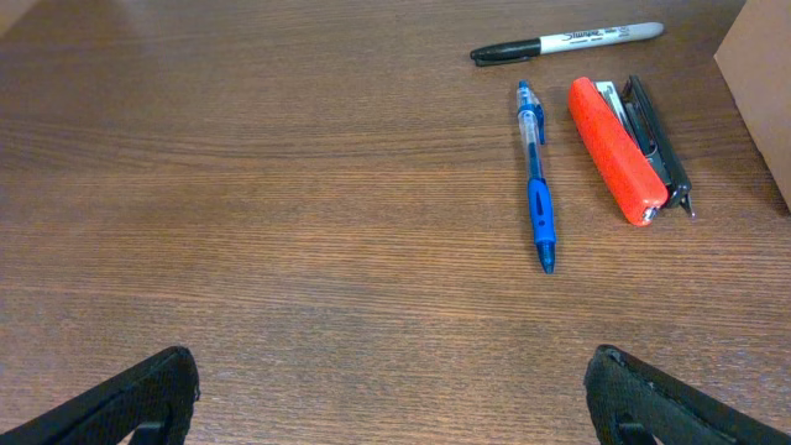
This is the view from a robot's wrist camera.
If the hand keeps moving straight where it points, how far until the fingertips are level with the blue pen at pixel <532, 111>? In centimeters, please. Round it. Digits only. 19
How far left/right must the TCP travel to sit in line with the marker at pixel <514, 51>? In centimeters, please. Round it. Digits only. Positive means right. +9
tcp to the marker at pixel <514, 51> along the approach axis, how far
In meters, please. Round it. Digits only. 0.25
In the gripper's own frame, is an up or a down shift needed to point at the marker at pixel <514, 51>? up
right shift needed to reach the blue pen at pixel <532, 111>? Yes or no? yes
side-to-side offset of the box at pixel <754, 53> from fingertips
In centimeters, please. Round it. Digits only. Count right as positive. +21
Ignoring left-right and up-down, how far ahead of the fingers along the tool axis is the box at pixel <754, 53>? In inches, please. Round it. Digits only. 7
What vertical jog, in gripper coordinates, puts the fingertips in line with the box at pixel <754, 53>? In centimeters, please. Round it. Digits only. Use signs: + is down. -6
